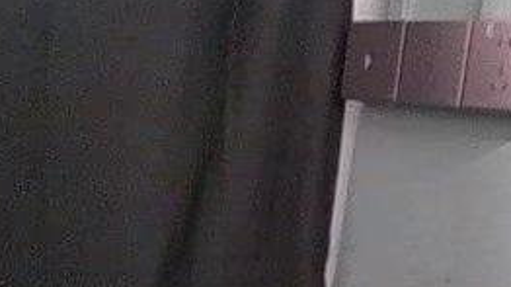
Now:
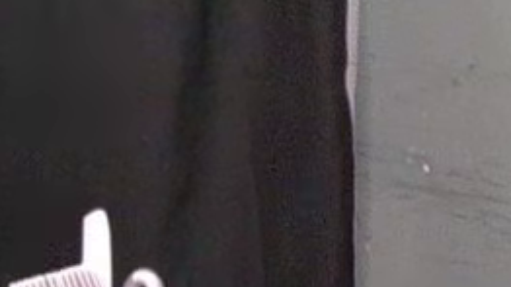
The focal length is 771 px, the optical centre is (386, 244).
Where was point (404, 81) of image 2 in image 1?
[381, 280]
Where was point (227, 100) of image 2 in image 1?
[206, 281]
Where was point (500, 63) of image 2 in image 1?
[474, 281]
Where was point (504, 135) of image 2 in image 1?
out of view
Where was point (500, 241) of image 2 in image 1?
out of view
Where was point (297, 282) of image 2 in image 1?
out of view
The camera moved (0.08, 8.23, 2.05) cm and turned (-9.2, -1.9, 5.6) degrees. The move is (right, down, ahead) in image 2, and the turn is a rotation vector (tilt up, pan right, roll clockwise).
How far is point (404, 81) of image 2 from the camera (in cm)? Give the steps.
Match in image 1: (381, 280)
Lens distortion: small
Without the rotation = (381, 280) rotated by (9.2, 1.9, -5.6) degrees = (404, 155)
Disparity in y = 155 − 81 = 74 px
Pixels from centre = 155 − 244 = -89 px
Depth = (focal length × move down − pixels from centre × move ahead) / disparity = (771 × 8.23 − (-89) × 2.05) / 74 = (6345.33 − (-182.45)) / 74 = 6527.78 / 74 = 88.2 cm
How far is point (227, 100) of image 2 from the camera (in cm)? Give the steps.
Match in image 1: (206, 281)
Lens distortion: small
Without the rotation = (206, 281) rotated by (9.2, 1.9, -5.6) degrees = (231, 173)
Disparity in y = 173 − 100 = 73 px
Pixels from centre = 173 − 244 = -71 px
Depth = (focal length × move down − pixels from centre × move ahead) / disparity = (771 × 8.23 − (-71) × 2.05) / 73 = (6345.33 − (-145.55)) / 73 = 6490.88 / 73 = 88.9 cm
